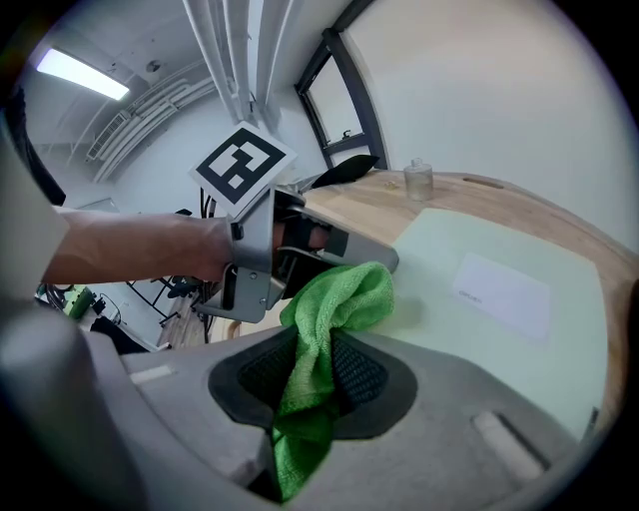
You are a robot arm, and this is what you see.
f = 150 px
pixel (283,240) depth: 0.12 metres
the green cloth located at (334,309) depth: 0.10 metres
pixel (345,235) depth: 0.11 metres
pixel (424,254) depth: 0.13 metres
